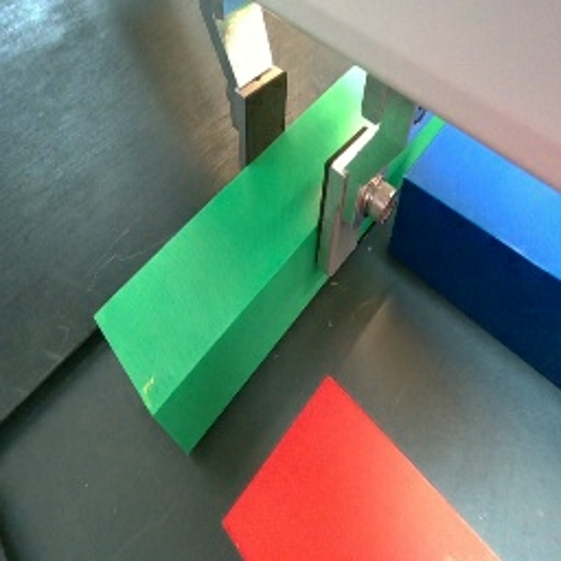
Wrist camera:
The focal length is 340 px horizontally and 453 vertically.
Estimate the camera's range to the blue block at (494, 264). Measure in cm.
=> approximately 12.9 centimeters
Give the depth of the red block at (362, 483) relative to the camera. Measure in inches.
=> approximately 2.5 inches
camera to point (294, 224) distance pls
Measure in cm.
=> approximately 13.6 centimeters
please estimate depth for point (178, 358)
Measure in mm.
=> approximately 115 millimeters
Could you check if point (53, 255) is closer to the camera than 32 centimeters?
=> yes
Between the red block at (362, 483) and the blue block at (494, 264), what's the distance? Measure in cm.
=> approximately 9.9 centimeters
